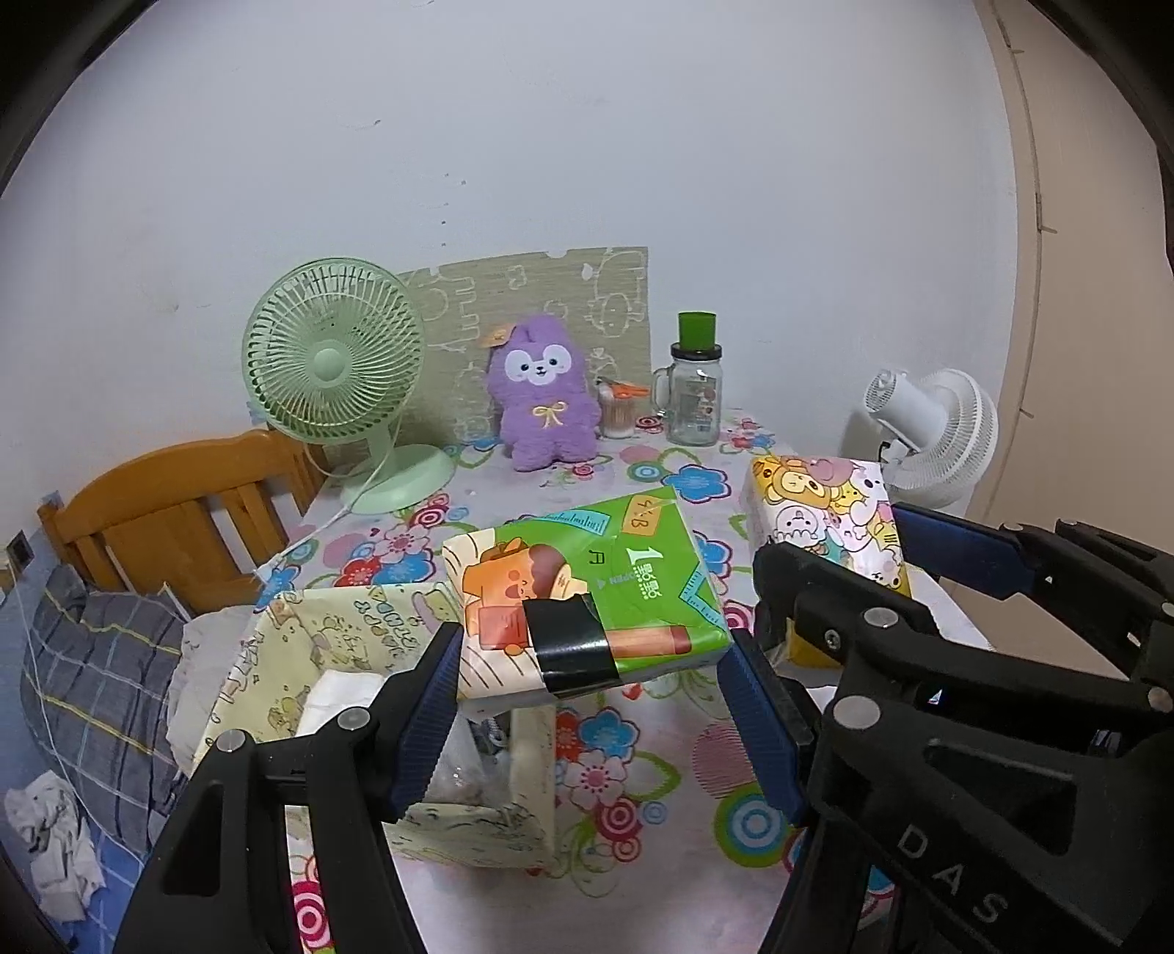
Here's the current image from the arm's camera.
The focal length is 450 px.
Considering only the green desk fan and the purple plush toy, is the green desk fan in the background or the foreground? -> The foreground.
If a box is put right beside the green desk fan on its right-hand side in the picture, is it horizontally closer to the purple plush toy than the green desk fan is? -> Yes.
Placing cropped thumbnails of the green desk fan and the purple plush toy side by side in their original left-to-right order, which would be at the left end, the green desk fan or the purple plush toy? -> The green desk fan.
